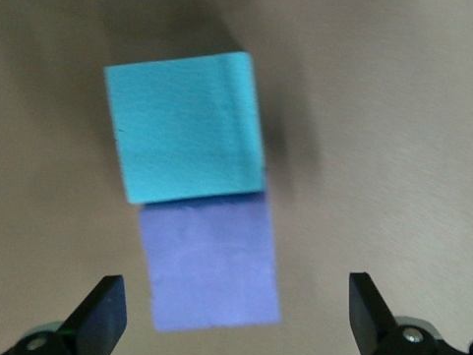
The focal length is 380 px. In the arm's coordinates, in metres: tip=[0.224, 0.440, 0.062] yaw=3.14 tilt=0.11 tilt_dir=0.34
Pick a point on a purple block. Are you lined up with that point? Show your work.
Purple block: pixel (208, 262)
Going straight down, the gripper lands at: (241, 269)
Gap right in the image ≈ -0.014 m
Gap up in the image ≈ 0.004 m
Image right, in the arm's axes = (cos(yaw), sin(yaw)) = (cos(3.14), sin(3.14)) = (-1.000, 0.002)
Image up, in the arm's axes = (-sin(yaw), cos(yaw)) = (-0.002, -1.000)
Move = gap right · image right + gap up · image up = -0.014 · (-1.000, 0.002) + 0.004 · (-0.002, -1.000) = (0.014, -0.004) m
Target = tip + move = (0.224, 0.440) + (0.014, -0.004) = (0.238, 0.436) m
Length of the move = √(0.014² + (-0.004)²) = 0.015 m
Lined up (within 0.02 m)? 0.015 < 0.02, so yes
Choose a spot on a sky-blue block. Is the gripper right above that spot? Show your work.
Sky-blue block: pixel (187, 127)
Going straight down, the gripper lands at: (241, 269)
Gap right in the image ≈ -0.021 m
Gap up in the image ≈ 0.065 m
Image right, in the arm's axes = (cos(yaw), sin(yaw)) = (cos(3.14), sin(3.14)) = (-1.000, 0.002)
Image up, in the arm's axes = (-sin(yaw), cos(yaw)) = (-0.002, -1.000)
Move = gap right · image right + gap up · image up = -0.021 · (-1.000, 0.002) + 0.065 · (-0.002, -1.000) = (0.021, -0.065) m
Target = tip + move = (0.224, 0.440) + (0.021, -0.065) = (0.245, 0.375) m
Length of the move = √(0.021² + (-0.065)²) = 0.068 m
Lined up (within 0.02 m)? 0.068 ≥ 0.02, so no
